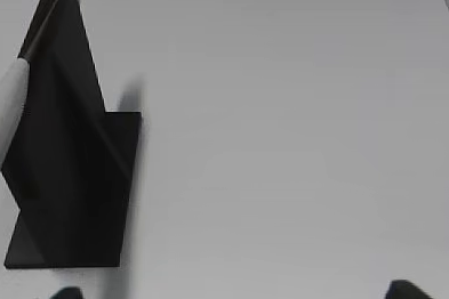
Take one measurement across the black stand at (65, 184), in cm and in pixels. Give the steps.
Physical span ≈ 17.0 cm
Opposite edges: (52, 267), (88, 44)
Span in pixels = √((88 − 52)² + (267 − 44)²) = 226 px
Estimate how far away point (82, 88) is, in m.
0.407
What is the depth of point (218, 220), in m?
0.414
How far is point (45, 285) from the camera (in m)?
0.381
